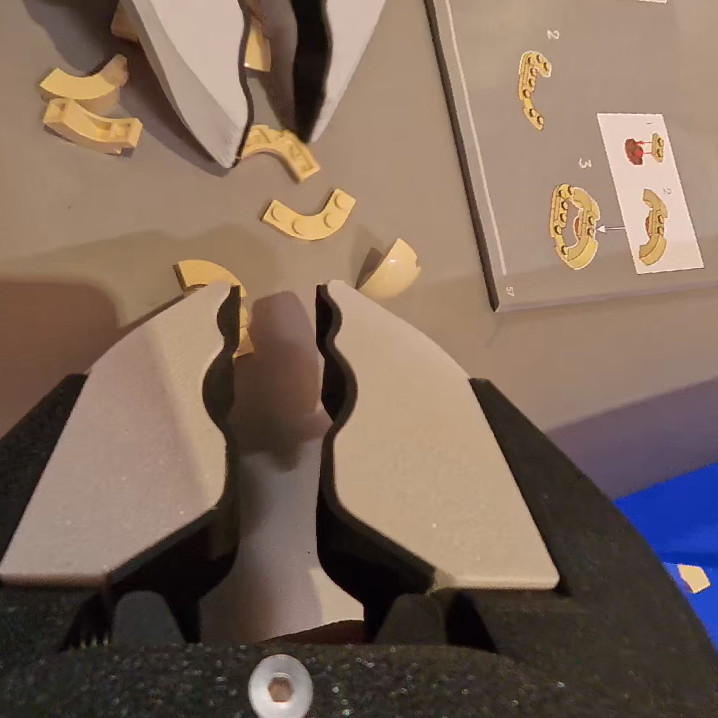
The depth of the surface at (166, 341) is 9.8 centimeters.
Of the surface at (580, 134) and the surface at (435, 570), nearest the camera position is the surface at (435, 570).
Looking at the surface at (477, 435) and the surface at (532, 237), the one further back is the surface at (532, 237).
Seen from the camera, the surface at (88, 524) lies at a depth of 6.5 centimeters.
From the viewpoint of this photo, the surface at (391, 671) is 5.4 centimeters away.
A straight line from the surface at (391, 671) to the surface at (88, 524) would be 4.0 centimeters long.
